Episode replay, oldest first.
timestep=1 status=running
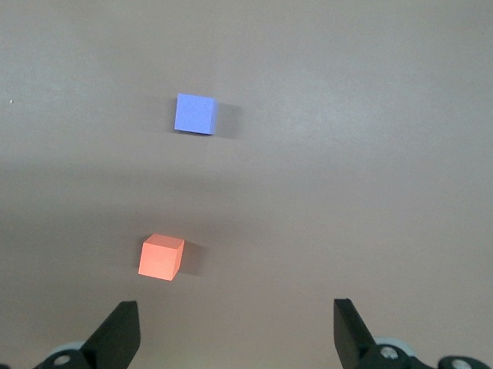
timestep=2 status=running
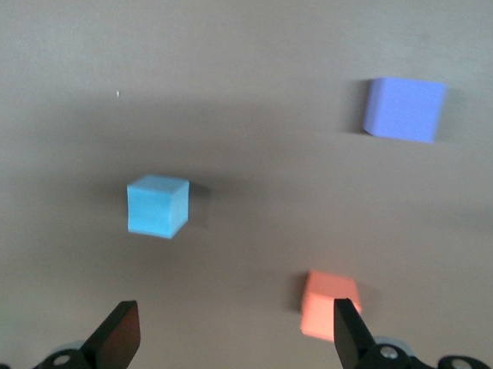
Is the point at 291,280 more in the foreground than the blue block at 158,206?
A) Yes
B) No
B
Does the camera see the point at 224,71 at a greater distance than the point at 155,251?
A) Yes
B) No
B
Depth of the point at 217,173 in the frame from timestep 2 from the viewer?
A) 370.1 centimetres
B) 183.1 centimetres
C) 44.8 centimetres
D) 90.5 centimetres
C
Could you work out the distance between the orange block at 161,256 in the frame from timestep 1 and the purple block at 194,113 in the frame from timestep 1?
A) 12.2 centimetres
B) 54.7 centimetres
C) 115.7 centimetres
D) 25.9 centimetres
D
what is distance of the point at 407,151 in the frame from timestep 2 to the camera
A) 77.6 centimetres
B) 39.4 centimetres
B
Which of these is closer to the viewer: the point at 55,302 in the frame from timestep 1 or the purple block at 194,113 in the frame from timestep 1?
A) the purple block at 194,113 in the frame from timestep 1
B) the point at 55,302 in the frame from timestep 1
A
